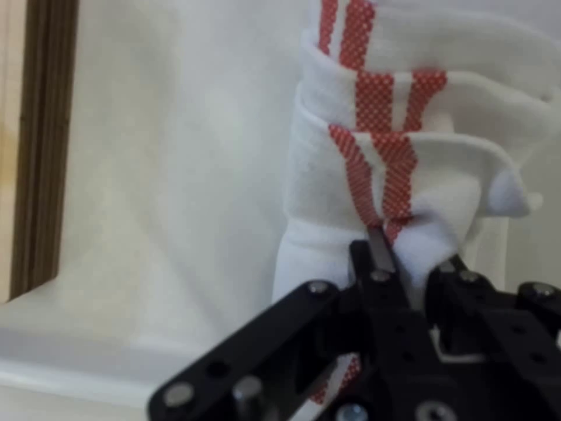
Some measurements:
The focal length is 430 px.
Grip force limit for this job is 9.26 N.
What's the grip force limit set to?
9.26 N
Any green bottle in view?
No, none visible.
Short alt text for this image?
Gripper pinching a red-striped white towel
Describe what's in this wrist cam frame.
A black gripper is closed on a folded white towel with red stripes, resting on a pale surface with a brown layered edge at the left.
Give me the depth of the surface at [205, 401].
About 8 centimetres.
